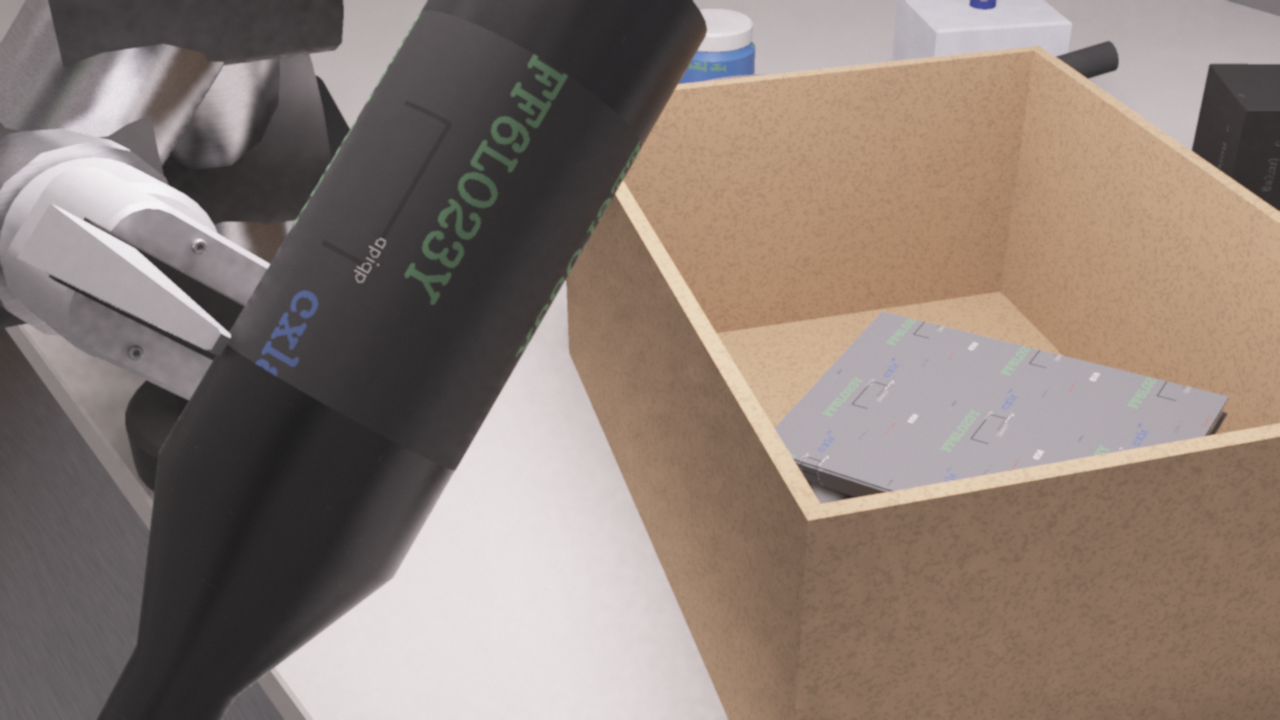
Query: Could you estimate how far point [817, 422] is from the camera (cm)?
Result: I'd estimate 70.9 centimeters.
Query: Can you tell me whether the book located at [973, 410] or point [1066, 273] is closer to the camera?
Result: The book located at [973, 410] is the nearer one.
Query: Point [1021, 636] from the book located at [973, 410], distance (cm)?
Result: I'd say 15.6 centimeters.
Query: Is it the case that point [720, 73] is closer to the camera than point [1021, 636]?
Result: nope
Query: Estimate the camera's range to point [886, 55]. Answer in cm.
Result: Looks like 136.4 centimeters.
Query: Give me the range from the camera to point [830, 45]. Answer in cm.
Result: The depth is 138.8 centimeters.
